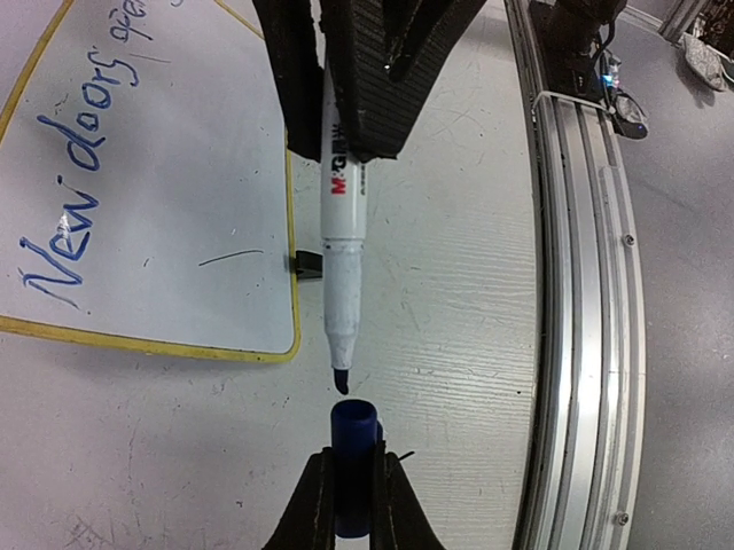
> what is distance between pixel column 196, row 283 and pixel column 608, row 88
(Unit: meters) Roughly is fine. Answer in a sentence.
The real-world distance between pixel column 196, row 283 and pixel column 608, row 88 is approximately 0.47 m.
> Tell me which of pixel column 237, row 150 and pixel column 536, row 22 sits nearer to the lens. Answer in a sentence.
For pixel column 237, row 150 versus pixel column 536, row 22, closer to the camera is pixel column 237, row 150.
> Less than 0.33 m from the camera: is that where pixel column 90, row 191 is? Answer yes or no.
yes
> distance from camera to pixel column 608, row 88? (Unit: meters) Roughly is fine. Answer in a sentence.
Relative to the camera, pixel column 608, row 88 sits at a depth of 0.36 m.
